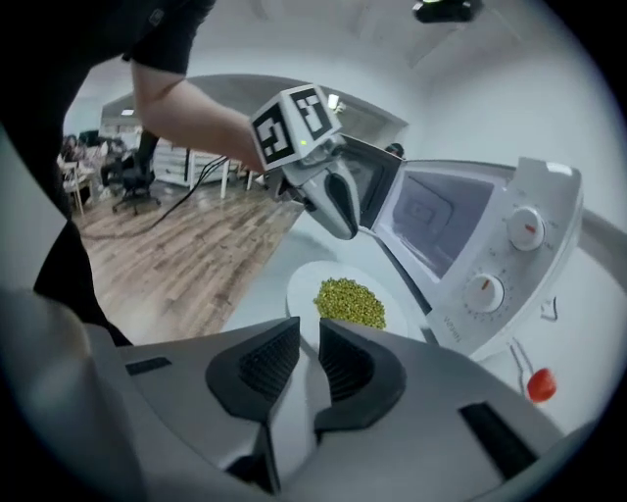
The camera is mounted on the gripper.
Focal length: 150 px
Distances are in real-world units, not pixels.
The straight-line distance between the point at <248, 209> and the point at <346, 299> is 264.4 cm.
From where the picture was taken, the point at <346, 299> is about 17.0 cm away.
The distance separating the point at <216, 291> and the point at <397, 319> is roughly 110.7 cm.
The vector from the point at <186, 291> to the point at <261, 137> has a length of 112.3 cm.
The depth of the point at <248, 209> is 244.4 cm.
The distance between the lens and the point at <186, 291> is 81.5 cm.
